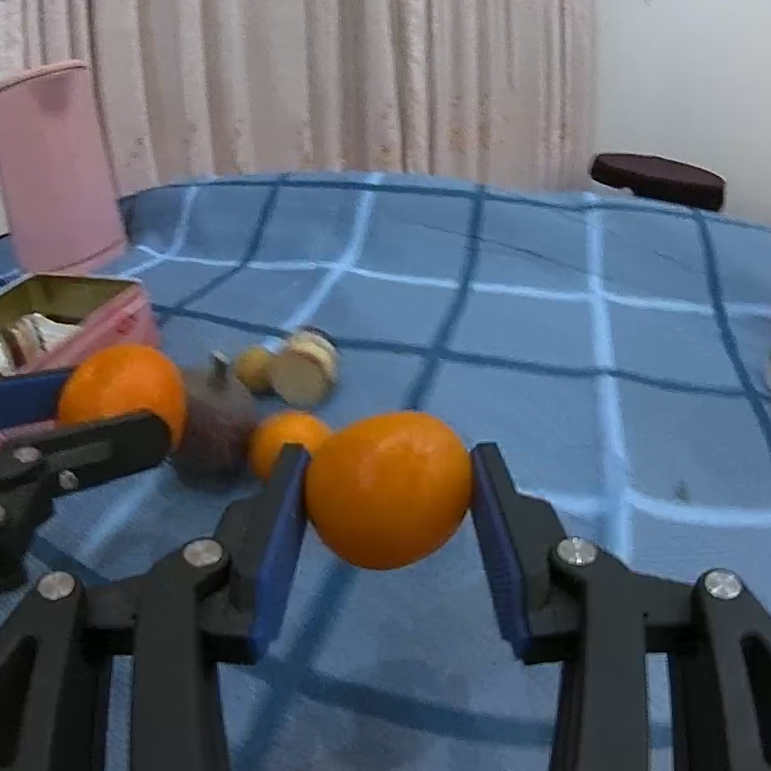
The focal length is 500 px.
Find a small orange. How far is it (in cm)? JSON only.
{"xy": [389, 489], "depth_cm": 10.1}
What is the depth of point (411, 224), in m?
0.445
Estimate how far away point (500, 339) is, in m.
0.322
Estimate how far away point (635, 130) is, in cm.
219.5
